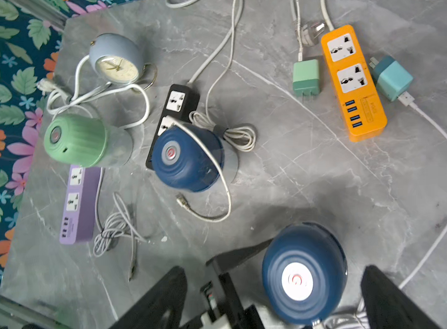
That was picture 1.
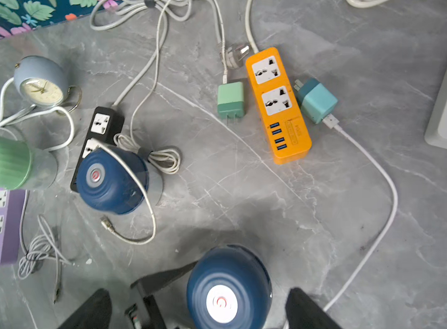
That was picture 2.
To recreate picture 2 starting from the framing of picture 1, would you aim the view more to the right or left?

right

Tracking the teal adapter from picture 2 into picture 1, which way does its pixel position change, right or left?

right

